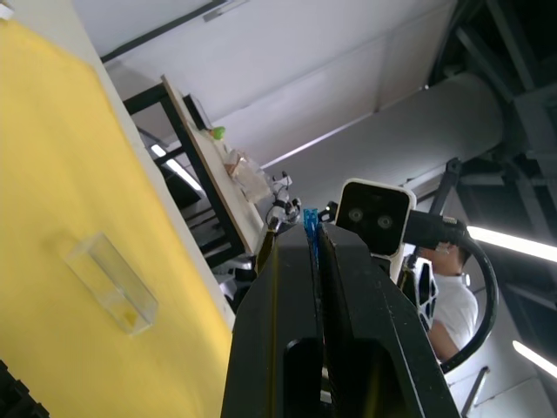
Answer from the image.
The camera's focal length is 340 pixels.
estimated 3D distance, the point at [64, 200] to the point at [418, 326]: 12.5 inches.
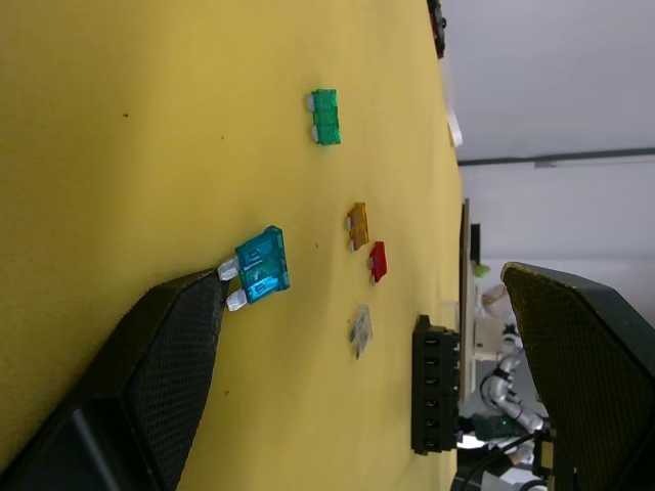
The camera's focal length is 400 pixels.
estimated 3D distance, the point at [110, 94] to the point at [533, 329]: 3.7 inches.
